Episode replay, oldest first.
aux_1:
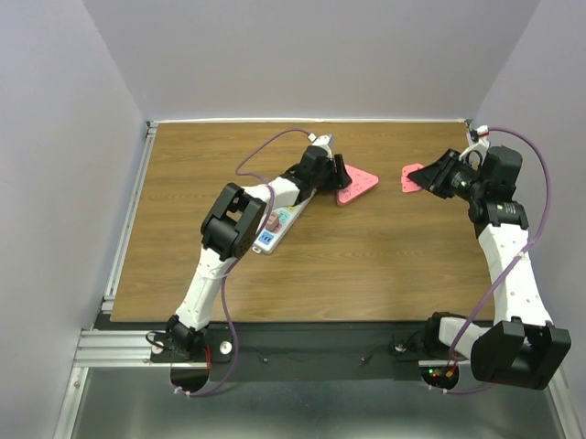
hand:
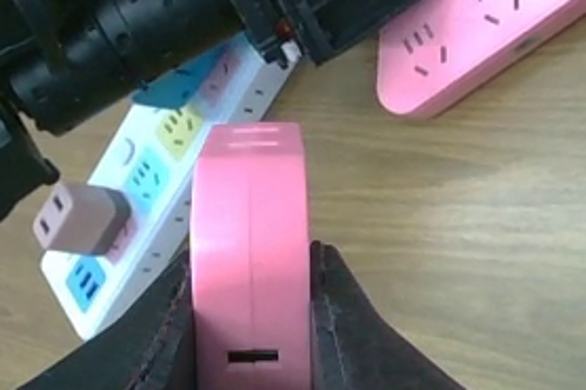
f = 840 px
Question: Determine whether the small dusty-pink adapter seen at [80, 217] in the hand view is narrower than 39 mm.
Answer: No

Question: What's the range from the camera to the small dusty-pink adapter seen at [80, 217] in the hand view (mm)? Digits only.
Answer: 503

